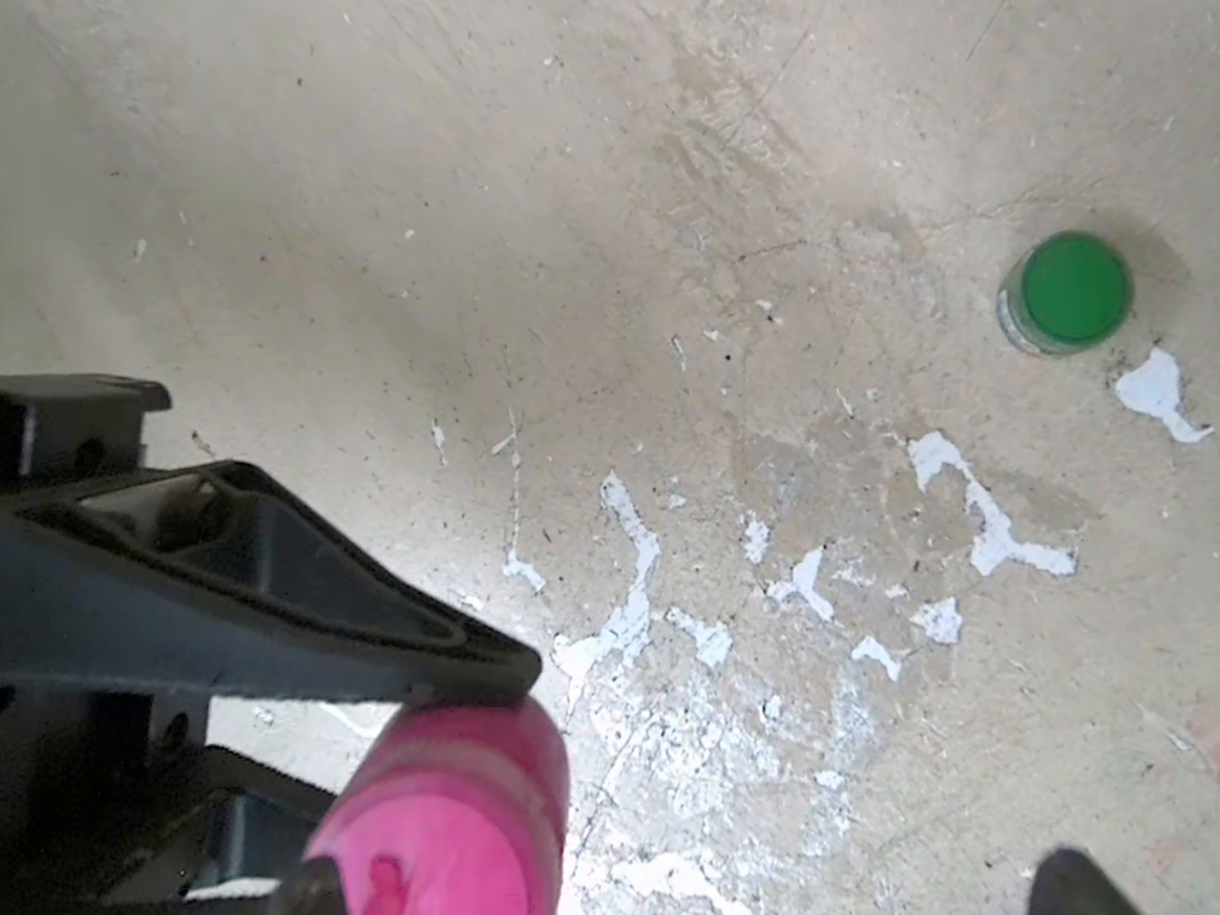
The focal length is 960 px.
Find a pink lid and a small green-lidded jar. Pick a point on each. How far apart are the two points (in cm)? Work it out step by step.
Pink lid: pixel (447, 818), depth ≈ 12.1 cm
Small green-lidded jar: pixel (1064, 298), depth ≈ 28.3 cm
Difference in the image plane ≈ 15.9 cm
Depth difference = 28.3 − 12.1 = 16.2 cm
Total distance = √(difference in the image plane² + depth difference²) = √(15.9² + 16.2²) = 22.7 cm
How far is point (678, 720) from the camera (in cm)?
31.6
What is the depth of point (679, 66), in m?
0.342
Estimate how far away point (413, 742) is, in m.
0.134
